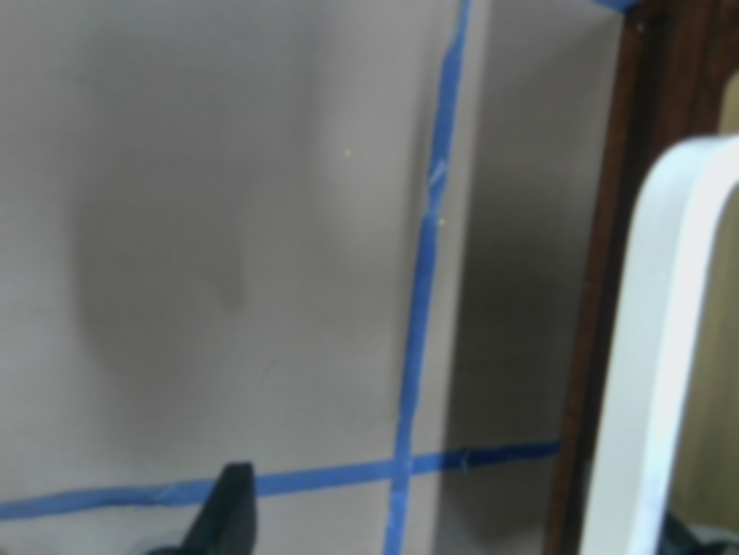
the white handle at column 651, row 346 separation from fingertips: 76 millimetres
